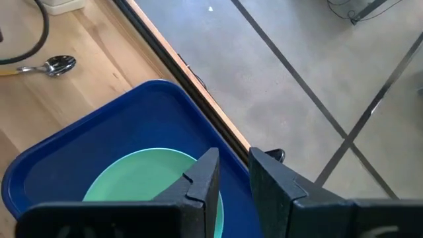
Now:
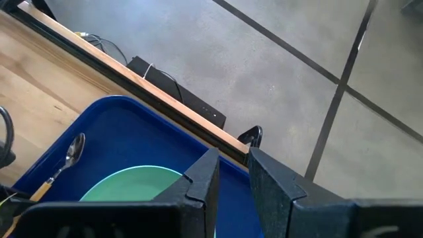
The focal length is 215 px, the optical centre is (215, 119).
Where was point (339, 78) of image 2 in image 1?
[347, 133]
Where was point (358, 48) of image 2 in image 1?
[372, 112]
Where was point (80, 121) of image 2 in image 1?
[131, 94]
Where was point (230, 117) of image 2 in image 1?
hidden
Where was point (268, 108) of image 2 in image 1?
[275, 140]
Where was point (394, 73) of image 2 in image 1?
[398, 145]
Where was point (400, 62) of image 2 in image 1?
[406, 137]
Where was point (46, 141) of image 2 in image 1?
[97, 101]
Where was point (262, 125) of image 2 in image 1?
hidden
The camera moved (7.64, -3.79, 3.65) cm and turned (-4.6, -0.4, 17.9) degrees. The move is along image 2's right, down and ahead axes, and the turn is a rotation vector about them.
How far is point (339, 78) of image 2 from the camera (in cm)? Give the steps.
In image 1: (347, 133)
Lens distortion: small
Without the rotation = (347, 133) rotated by (4.6, 0.4, -17.9) degrees = (345, 74)
Disparity in x = 345 - 339 = 6 px, too small to triangulate
Depth ≈ 186.6 cm
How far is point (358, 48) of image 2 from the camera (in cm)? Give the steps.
In image 1: (372, 112)
Lens distortion: small
Without the rotation = (372, 112) rotated by (4.6, 0.4, -17.9) degrees = (364, 46)
Disparity in x = 364 - 358 = 6 px, too small to triangulate
Depth ≈ 205.7 cm
